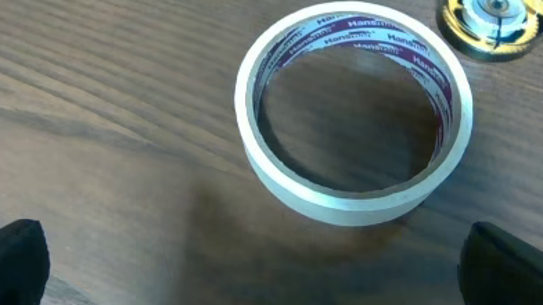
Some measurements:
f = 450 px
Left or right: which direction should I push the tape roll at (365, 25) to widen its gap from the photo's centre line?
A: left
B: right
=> B: right
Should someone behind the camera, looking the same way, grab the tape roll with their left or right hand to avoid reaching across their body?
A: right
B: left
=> A: right
